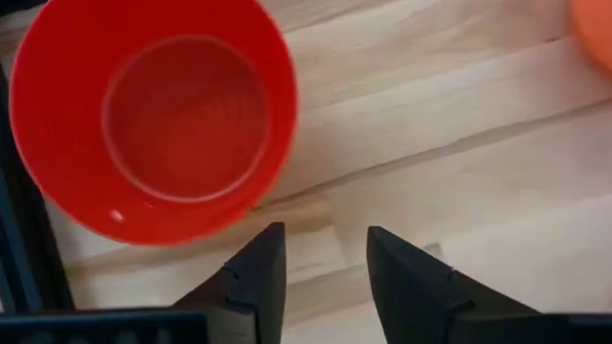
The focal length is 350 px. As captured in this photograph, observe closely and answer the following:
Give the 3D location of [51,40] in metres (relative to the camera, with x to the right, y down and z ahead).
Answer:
(-0.105, -0.055, 0.141)

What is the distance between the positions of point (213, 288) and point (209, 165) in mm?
124

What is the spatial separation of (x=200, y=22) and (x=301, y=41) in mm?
51

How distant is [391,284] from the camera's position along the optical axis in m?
0.085

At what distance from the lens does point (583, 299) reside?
18.2 centimetres

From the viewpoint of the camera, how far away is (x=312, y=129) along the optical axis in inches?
7.15

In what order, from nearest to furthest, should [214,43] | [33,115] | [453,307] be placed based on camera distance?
[453,307] < [33,115] < [214,43]

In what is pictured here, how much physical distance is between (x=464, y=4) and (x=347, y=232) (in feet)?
0.436

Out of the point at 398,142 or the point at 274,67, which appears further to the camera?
the point at 398,142

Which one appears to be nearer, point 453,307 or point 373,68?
point 453,307

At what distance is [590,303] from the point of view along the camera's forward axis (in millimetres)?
182

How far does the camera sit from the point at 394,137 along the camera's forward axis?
0.182m

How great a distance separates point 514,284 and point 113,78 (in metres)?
0.234

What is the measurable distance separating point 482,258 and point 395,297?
12.3cm

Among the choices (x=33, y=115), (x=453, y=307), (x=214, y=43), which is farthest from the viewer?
(x=214, y=43)

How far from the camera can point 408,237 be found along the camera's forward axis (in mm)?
182

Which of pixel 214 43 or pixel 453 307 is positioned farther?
pixel 214 43

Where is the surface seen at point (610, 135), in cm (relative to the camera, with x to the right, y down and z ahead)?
(15.8, -1.9, 18.2)

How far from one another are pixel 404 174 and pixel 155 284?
145mm

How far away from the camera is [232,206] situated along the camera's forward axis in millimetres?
168

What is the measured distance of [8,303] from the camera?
16.4 cm

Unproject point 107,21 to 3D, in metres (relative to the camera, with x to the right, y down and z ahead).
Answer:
(-0.089, -0.067, 0.153)

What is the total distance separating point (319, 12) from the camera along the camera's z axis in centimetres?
18.1
